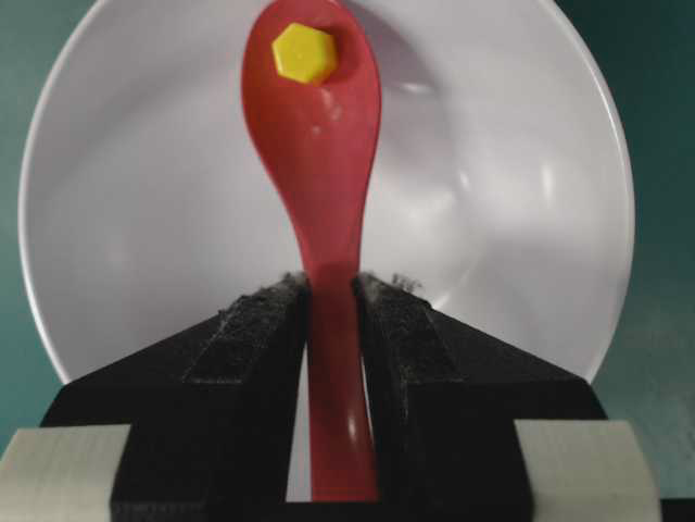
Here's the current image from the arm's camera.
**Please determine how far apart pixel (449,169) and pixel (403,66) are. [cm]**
3.9 centimetres

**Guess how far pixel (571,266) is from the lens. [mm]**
209 millimetres

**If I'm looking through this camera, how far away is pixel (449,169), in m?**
0.239 metres

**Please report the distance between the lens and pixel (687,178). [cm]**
24.0 centimetres

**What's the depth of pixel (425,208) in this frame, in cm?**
24.8 centimetres

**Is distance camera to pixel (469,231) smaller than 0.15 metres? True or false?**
false

